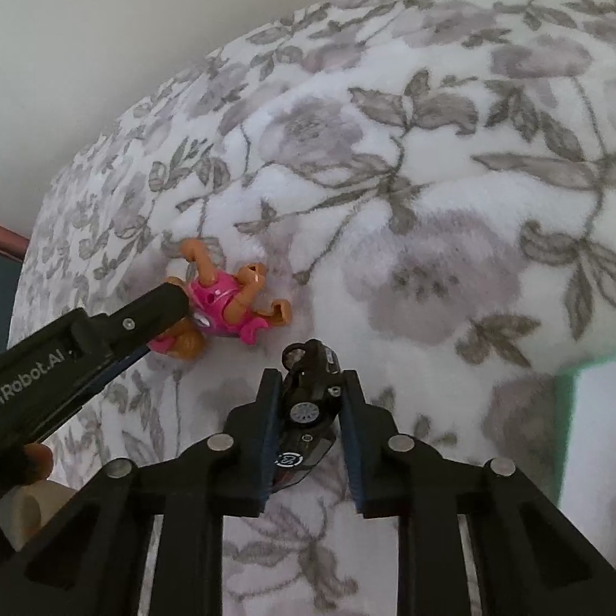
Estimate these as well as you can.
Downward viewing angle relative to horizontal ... 58°
